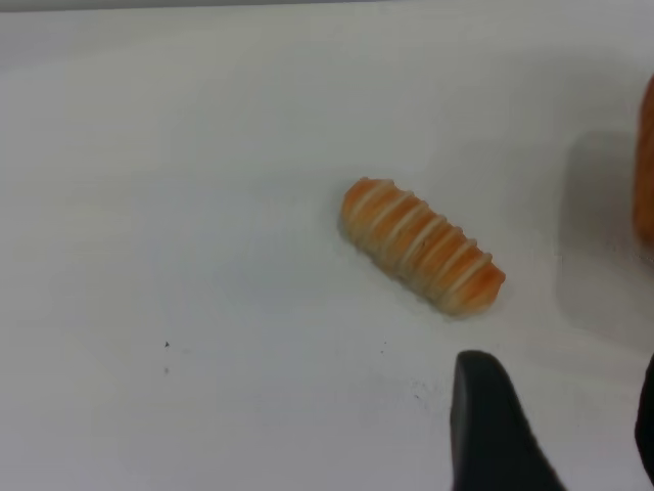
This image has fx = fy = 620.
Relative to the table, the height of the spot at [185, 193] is 0 millimetres.
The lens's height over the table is 468 millimetres.
